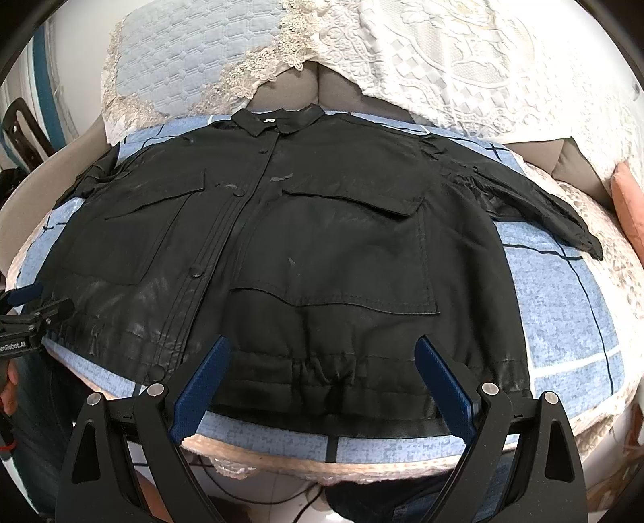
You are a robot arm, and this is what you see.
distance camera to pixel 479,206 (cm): 23.1
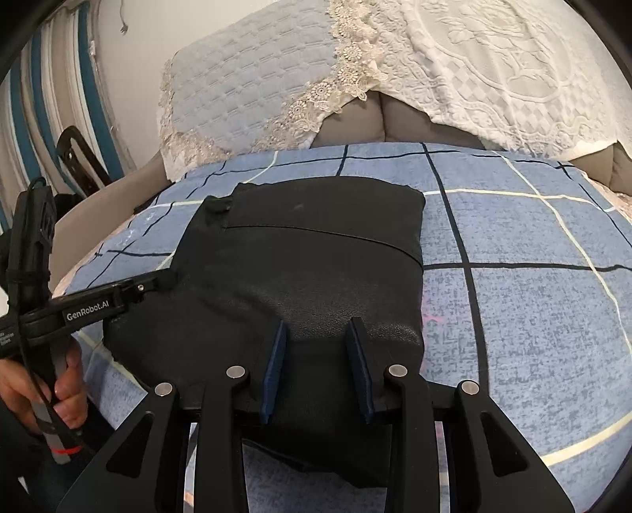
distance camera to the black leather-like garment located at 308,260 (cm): 16.0
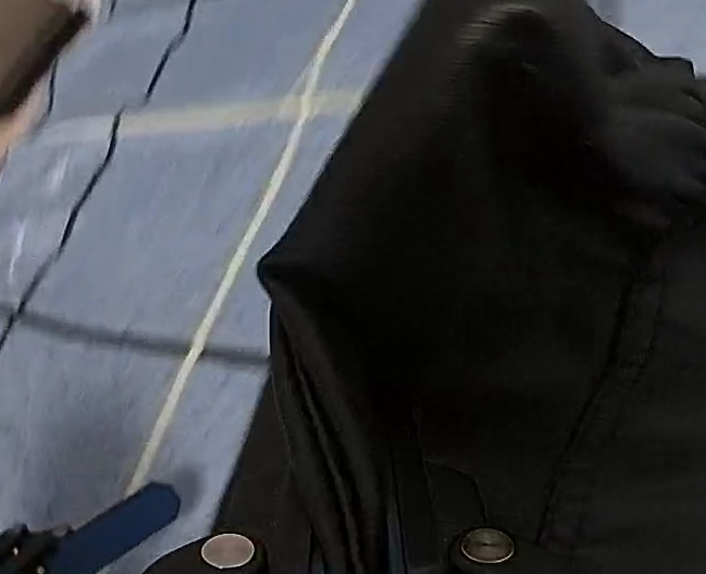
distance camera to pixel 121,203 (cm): 42.5
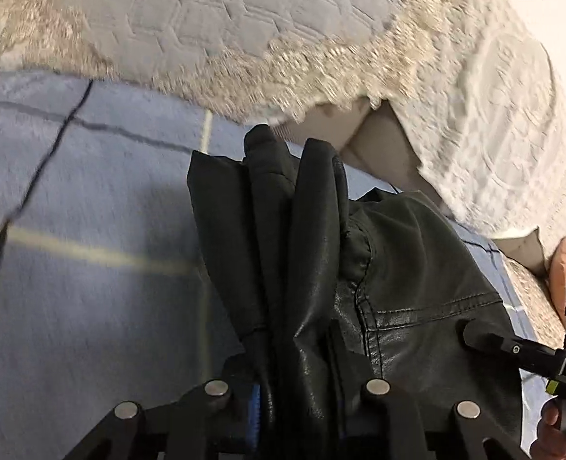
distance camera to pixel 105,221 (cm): 20.7
